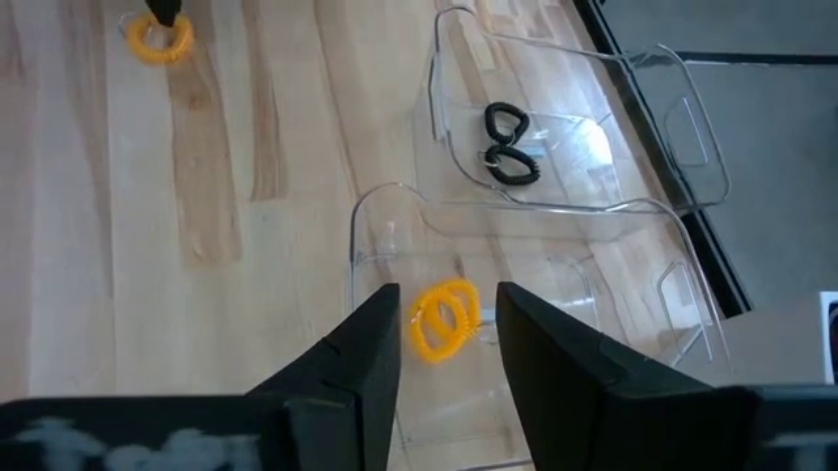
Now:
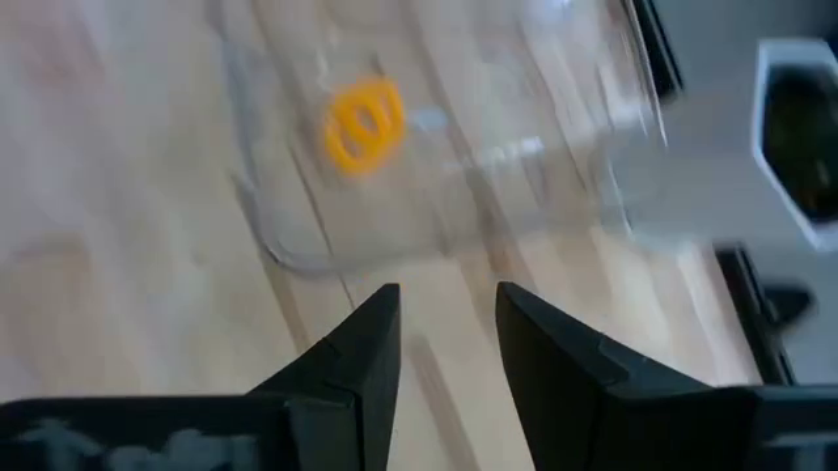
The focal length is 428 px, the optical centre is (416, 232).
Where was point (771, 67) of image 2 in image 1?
[829, 308]
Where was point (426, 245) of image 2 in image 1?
[493, 440]
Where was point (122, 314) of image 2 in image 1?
out of view
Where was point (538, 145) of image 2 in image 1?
hidden
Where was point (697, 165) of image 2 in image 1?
hidden
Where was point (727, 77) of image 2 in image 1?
[786, 310]
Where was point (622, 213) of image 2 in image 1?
hidden
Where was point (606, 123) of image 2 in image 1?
[666, 323]
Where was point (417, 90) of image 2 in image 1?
[492, 290]
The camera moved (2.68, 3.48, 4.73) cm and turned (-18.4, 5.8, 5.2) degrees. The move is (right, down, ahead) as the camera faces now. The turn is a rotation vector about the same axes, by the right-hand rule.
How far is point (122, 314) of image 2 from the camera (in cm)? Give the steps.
In image 1: out of view, so can't triangulate
Depth ≈ 25.2 cm
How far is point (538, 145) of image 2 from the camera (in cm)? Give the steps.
In image 1: hidden, so can't triangulate
Depth ≈ 36.9 cm
